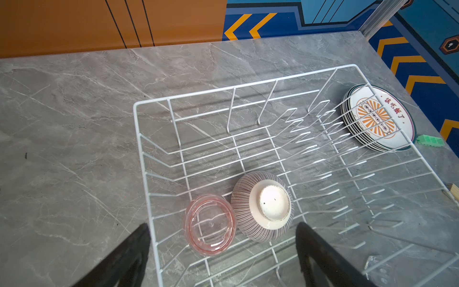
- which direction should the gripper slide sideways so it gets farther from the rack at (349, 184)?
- Left
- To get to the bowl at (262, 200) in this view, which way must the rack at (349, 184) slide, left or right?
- Left
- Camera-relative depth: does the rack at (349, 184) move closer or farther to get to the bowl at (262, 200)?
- Closer
